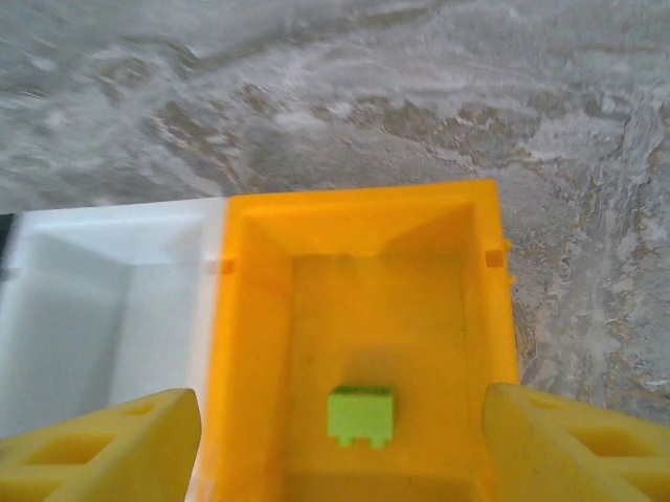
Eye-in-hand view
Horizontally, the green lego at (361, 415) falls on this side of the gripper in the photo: right
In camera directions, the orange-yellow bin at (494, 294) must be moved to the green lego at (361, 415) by 4.8 cm to the left, 6.1 cm down and 3.6 cm forward.
